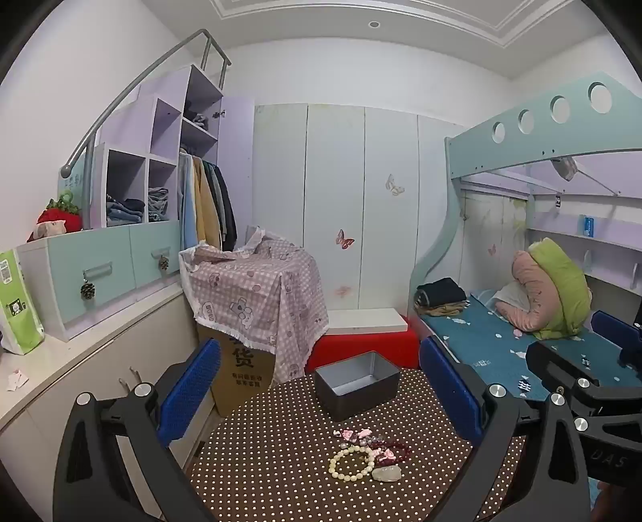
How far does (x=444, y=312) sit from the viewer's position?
4.798 feet

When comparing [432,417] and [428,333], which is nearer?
[432,417]

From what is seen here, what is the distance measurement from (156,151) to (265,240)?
0.876 meters

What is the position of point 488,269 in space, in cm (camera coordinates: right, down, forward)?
(137.1, 0.3, 171.6)

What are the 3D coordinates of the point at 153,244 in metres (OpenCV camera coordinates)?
(-0.702, -0.102, 0.852)

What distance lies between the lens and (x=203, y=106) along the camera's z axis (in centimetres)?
135.5

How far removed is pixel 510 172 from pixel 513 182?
20.52 inches

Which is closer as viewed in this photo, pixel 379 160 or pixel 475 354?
pixel 475 354

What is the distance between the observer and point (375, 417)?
1.277 ft

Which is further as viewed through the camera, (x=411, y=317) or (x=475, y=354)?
(x=411, y=317)

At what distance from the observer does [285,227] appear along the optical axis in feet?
5.460

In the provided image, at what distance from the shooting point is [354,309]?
1.780m

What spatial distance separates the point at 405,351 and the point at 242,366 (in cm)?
100.0

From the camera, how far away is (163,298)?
0.817 meters

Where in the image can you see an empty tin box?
(357, 385)

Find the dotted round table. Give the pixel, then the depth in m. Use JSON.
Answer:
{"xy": [281, 462], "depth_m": 0.293}

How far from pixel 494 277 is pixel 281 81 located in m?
2.303

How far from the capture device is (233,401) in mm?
1109

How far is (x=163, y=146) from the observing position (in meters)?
0.965
